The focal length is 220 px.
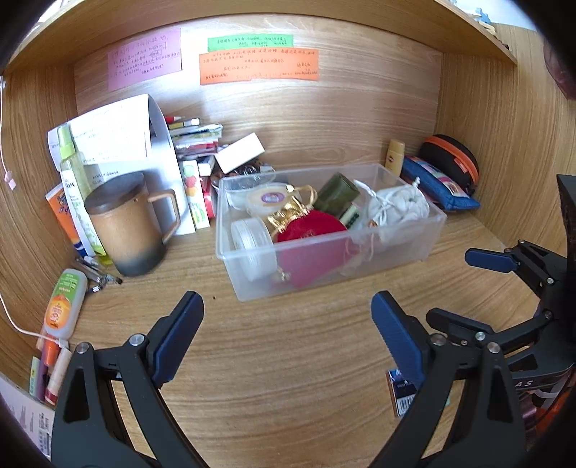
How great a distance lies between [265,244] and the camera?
207 mm

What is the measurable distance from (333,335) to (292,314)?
0.05 m

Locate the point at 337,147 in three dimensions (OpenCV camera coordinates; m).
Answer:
(0.100, -0.173, 0.416)

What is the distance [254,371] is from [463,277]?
11.39 inches

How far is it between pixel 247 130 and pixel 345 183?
0.717 feet

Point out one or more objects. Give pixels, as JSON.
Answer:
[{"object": "clear bin", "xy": [324, 263]}]

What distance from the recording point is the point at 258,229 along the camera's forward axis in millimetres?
217

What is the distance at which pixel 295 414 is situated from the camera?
131 millimetres

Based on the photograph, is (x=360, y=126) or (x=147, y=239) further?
(x=360, y=126)

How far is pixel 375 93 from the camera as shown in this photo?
35.8 cm

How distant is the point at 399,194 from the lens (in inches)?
8.48

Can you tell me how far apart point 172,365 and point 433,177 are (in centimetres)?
45.7

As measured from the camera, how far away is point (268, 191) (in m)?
0.27

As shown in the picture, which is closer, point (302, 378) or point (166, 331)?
point (166, 331)

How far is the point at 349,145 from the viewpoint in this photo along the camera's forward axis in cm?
42.0

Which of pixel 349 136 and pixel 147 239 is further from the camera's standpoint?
pixel 349 136

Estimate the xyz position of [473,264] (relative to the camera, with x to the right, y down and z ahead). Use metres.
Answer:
(0.184, 0.032, 0.160)

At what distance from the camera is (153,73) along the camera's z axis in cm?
24.8
